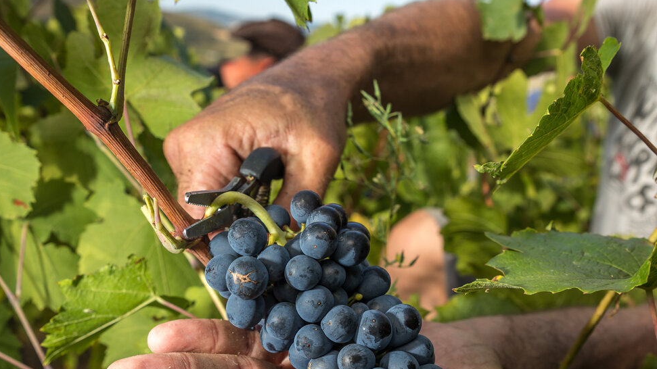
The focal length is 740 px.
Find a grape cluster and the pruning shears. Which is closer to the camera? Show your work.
Grape cluster: pixel (332, 319), depth ~ 29.3 cm
Pruning shears: pixel (240, 183), depth ~ 35.6 cm
Compare the depths: 29.3 < 35.6
Answer: grape cluster
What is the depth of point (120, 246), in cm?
46.2
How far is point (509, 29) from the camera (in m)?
0.57
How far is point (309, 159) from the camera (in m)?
0.39
